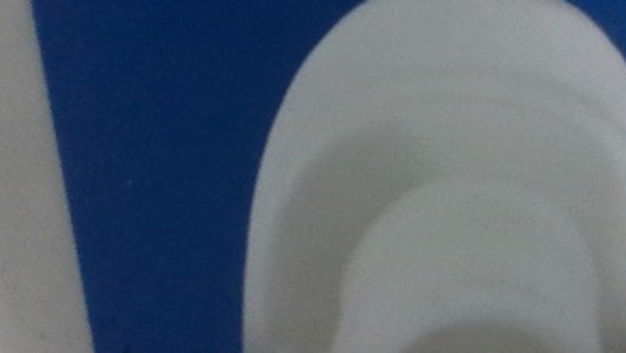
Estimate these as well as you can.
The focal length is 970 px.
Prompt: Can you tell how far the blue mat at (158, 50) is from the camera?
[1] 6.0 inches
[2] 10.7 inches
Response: 1

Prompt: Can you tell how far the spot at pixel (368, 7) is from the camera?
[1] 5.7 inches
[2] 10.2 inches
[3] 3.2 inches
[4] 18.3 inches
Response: 1

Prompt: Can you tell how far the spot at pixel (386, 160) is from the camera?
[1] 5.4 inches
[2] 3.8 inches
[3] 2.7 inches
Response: 1

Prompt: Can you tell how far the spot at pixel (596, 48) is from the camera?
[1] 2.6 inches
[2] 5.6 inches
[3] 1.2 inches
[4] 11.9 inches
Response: 2

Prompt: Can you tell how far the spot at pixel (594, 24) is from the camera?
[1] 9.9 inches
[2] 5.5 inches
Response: 2

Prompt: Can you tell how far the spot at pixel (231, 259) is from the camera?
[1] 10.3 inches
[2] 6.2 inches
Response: 2

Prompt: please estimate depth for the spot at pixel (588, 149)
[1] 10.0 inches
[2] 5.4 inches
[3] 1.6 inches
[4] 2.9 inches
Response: 2

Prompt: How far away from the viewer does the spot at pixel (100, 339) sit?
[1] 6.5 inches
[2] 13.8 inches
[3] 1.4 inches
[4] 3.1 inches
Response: 1

